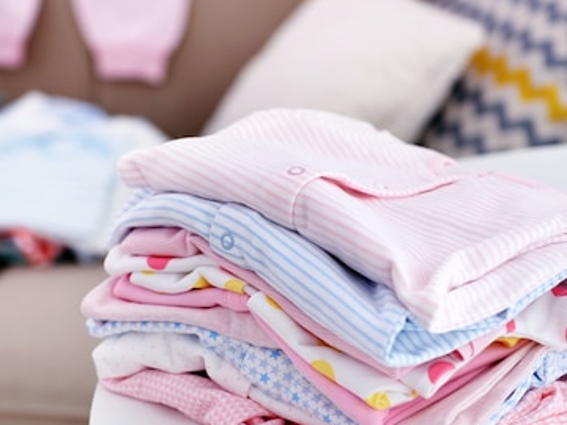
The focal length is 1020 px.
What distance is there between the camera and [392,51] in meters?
1.42

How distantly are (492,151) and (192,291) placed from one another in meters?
0.76

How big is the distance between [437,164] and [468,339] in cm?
23

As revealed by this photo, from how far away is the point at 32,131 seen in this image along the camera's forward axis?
60.8 inches

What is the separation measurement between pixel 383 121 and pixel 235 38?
451 mm

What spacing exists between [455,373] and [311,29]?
947 mm

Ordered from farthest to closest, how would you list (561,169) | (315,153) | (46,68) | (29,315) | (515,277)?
(46,68)
(29,315)
(561,169)
(315,153)
(515,277)

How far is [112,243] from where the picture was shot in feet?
2.70

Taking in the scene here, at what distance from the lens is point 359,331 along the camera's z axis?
2.09ft

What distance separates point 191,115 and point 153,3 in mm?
205

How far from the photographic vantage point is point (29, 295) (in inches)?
54.7

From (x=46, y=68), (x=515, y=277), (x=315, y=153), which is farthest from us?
(x=46, y=68)

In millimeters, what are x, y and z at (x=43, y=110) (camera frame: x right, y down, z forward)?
(-385, -163, 1616)

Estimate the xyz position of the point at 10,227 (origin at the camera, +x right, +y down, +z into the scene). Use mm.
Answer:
(-396, 22, 1457)

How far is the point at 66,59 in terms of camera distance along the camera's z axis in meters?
1.83

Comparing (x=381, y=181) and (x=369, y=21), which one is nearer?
(x=381, y=181)

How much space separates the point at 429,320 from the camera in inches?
24.2

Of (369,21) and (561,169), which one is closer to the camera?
(561,169)

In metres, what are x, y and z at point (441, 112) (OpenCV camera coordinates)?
(0.23, -0.15, 1.53)

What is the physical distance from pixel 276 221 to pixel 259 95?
80 centimetres

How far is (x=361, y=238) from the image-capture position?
659mm

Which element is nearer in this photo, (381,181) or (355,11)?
(381,181)

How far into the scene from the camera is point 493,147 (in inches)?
56.2
